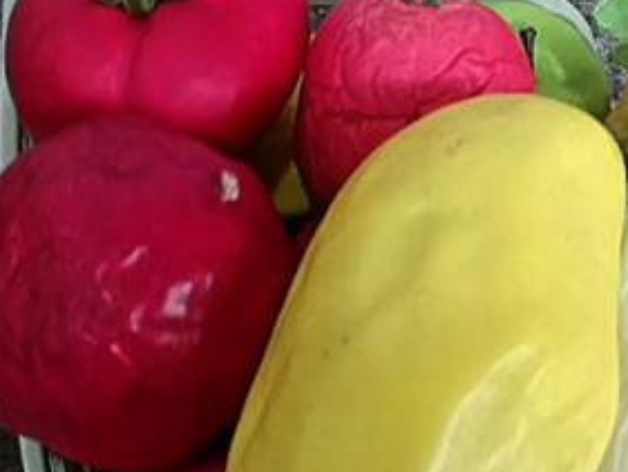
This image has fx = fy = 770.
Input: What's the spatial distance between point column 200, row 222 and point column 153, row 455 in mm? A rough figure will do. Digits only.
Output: 44
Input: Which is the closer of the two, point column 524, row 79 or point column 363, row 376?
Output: point column 363, row 376
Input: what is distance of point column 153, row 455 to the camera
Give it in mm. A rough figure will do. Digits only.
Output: 139
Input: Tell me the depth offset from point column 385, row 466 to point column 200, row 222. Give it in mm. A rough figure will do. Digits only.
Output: 31
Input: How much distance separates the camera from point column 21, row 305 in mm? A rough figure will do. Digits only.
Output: 126
